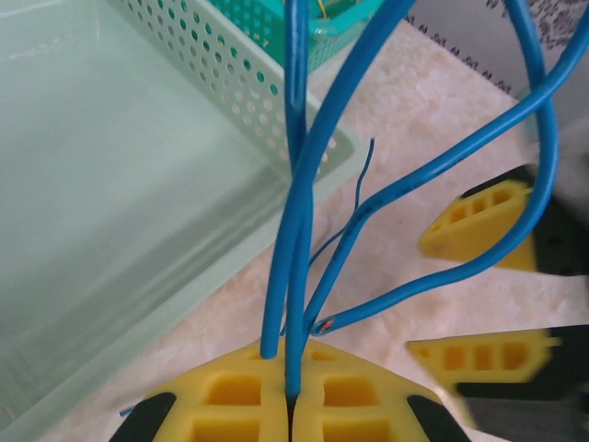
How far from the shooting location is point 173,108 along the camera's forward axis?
31.6 cm

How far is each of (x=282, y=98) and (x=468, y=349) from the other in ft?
0.659

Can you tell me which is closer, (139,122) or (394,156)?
(139,122)

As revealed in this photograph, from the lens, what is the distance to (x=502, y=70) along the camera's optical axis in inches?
20.49

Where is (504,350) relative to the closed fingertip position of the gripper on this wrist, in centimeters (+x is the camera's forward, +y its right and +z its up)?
(4.0, 8.0, -1.3)

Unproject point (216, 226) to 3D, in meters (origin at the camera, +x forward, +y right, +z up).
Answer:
(0.278, -0.055, -0.002)

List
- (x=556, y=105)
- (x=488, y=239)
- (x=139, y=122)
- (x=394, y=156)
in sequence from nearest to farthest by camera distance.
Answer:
(x=556, y=105), (x=488, y=239), (x=139, y=122), (x=394, y=156)

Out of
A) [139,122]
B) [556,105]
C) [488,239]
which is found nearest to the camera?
[556,105]

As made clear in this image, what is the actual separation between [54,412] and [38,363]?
0.092m

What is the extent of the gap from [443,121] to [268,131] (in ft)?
0.743

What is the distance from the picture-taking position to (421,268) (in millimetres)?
310

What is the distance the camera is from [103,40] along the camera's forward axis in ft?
1.084

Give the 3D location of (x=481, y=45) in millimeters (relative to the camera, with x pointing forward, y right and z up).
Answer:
(516, 279, 257)

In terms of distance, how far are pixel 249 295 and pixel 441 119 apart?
0.302 m

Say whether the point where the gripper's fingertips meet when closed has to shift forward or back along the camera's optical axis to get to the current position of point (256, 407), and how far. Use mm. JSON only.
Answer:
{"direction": "back", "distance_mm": 33}

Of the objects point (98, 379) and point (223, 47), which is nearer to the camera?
point (98, 379)

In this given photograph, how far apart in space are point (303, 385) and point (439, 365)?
10.7 centimetres

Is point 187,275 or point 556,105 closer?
point 556,105

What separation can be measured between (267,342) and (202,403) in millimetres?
16

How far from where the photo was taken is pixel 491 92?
0.459 m

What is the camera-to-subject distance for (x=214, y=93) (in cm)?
31.6

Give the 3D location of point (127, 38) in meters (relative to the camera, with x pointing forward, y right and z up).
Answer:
(0.338, -0.152, 0.175)

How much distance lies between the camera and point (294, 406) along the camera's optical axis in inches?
2.53

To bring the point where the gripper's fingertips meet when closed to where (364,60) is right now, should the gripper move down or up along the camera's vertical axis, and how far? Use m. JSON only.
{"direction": "up", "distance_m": 0.058}

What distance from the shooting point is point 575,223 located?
0.165 m

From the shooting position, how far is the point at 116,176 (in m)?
0.275

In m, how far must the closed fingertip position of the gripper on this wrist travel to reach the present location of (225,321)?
0.165
